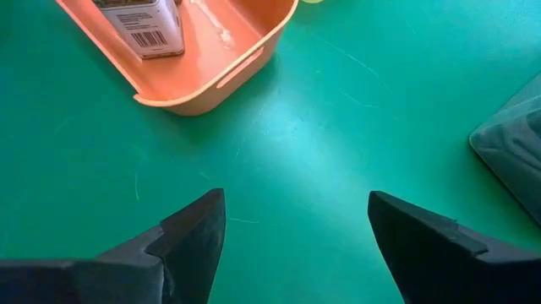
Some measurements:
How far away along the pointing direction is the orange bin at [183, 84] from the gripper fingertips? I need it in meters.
approximately 0.169 meters

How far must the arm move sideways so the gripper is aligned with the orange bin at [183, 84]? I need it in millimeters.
left: 97 millimeters

